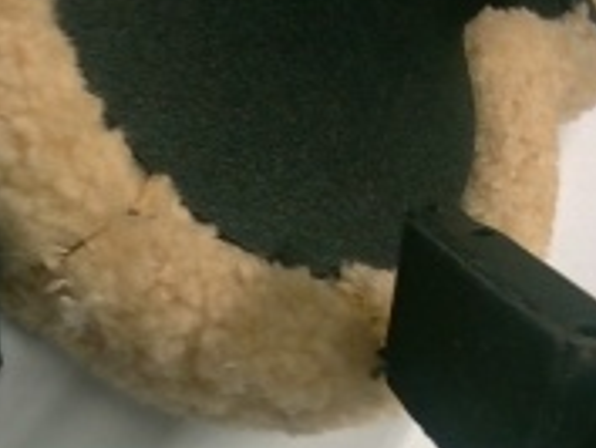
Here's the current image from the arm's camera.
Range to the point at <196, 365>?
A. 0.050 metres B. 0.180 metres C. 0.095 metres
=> C.
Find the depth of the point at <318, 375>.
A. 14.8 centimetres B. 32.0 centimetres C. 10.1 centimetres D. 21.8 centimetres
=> C.
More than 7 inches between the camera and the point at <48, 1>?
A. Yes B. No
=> B.
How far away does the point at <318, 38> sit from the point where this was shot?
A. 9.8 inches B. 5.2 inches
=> B.
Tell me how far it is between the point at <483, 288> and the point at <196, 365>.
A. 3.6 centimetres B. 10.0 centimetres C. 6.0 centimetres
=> A.
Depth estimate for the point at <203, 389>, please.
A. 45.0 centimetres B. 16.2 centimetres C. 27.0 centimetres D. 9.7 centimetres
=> D.
